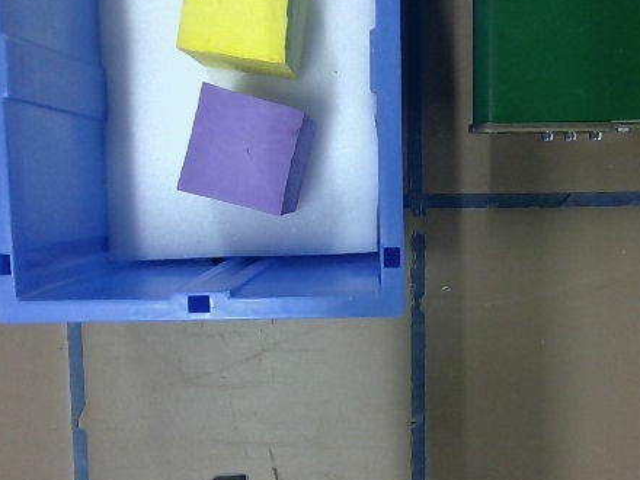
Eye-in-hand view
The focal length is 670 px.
is the purple block at (246, 152) thinner than 0.028 m across
=> no
I'd like the distance from the camera to the yellow block at (240, 5). Answer in a sentence.
=> The camera is 0.362 m from the yellow block at (240, 5).
How far from the camera would you say the purple block at (246, 152) is? Tell me briefly.
=> Looks like 0.370 m.
